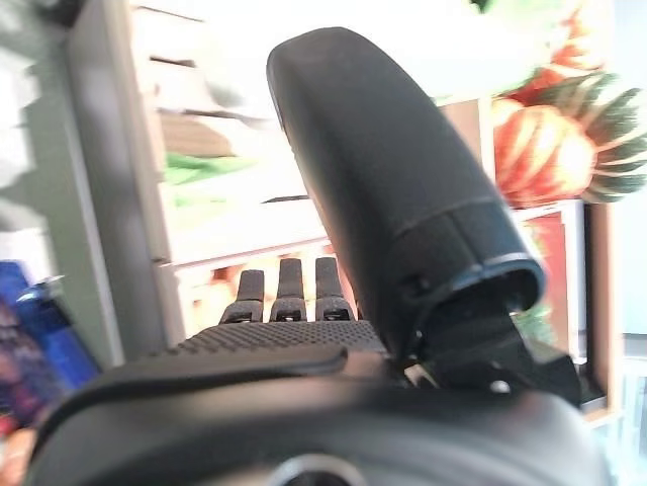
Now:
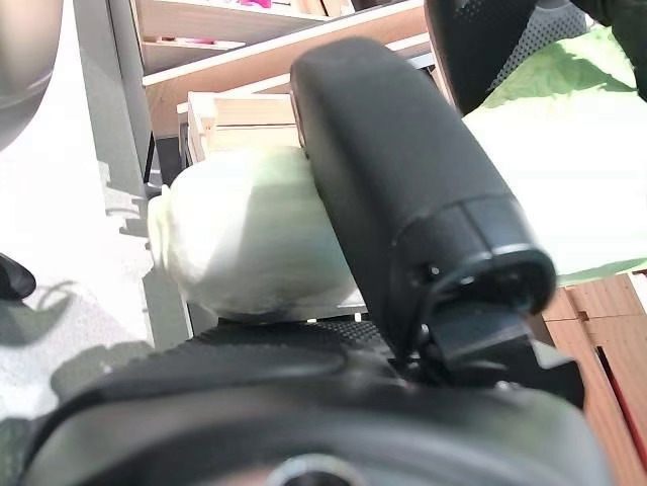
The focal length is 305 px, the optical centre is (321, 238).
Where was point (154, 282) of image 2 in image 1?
[42, 117]
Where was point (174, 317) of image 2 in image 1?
[66, 163]
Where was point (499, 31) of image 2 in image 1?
out of view
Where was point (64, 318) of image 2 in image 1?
out of view
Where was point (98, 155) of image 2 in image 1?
out of view
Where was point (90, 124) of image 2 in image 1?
out of view
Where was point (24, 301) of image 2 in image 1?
out of view
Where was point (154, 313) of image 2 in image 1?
[40, 152]
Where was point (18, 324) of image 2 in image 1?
out of view
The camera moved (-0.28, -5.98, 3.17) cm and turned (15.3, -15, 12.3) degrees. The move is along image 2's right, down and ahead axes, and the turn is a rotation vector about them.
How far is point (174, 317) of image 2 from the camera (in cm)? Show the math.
Match in image 1: (66, 163)
Lens distortion: small
Corrected for the turn = (66, 163) rotated by (-15.3, 15, -12.3) degrees = (180, 290)
Parallax in y = 290 - 317 = -27 px
Pixels from centre = 290 - 238 = 52 px
Depth = (focal length * move down - pixels from centre * move ahead) / parallax = (305 * (-5.98) - 52 * 3.17) / (-27) = (-1823.9 - 164.84) / (-27) = -1988.74 / (-27) = 73.7 cm
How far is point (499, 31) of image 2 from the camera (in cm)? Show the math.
Match in image 1: out of view, so can't triangulate
Depth by eye ~ 18.6 cm
